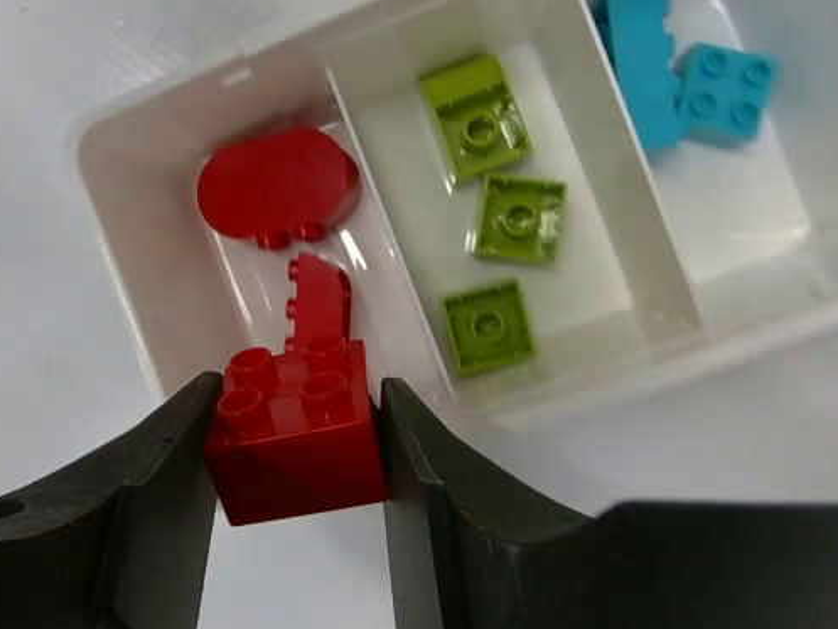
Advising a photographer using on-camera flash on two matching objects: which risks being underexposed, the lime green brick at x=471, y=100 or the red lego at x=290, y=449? The lime green brick
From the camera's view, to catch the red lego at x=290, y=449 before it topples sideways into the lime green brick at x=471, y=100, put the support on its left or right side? Right
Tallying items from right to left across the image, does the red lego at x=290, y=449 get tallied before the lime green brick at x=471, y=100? No
